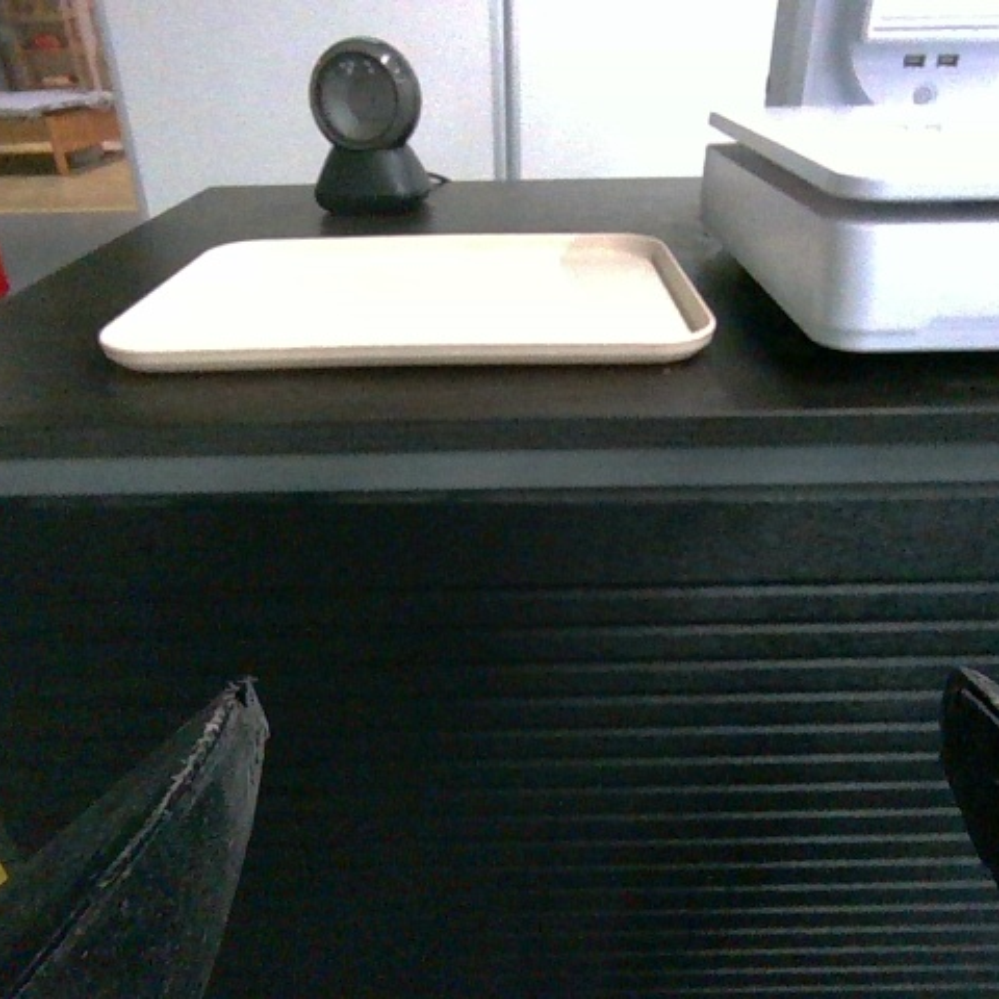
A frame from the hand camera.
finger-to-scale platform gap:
11.8 in
